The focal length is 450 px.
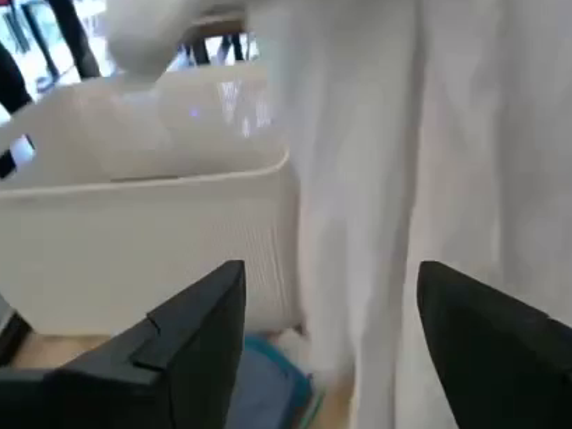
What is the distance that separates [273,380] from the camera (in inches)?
16.38

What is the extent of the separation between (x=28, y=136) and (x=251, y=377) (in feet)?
1.373

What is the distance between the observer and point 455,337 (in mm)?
87

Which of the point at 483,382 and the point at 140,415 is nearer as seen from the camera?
the point at 140,415

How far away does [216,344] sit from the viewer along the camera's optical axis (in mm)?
80

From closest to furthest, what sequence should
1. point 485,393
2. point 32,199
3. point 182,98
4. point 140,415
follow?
point 140,415
point 485,393
point 32,199
point 182,98

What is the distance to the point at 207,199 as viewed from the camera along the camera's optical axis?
0.386 m

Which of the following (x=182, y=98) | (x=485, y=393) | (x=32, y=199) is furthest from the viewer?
(x=182, y=98)

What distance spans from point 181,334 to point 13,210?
417mm

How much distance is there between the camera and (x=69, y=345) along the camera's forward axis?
544mm

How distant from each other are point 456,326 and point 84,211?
0.386 meters

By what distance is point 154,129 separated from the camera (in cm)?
67.1

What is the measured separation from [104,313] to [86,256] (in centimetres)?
9.3

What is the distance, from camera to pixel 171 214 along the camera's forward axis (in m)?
0.400

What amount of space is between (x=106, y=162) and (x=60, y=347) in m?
0.295

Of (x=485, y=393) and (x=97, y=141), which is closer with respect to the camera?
(x=485, y=393)

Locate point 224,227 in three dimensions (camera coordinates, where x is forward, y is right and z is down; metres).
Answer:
(0.405, -0.055, 0.011)

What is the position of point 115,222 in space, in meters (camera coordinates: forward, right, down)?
(0.413, -0.155, 0.008)

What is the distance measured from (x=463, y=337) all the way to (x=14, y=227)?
0.452m

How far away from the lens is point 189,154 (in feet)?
2.260

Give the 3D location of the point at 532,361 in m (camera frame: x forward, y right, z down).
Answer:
(0.064, 0.035, 0.021)

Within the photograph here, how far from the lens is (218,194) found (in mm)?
381

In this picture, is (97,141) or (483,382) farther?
(97,141)
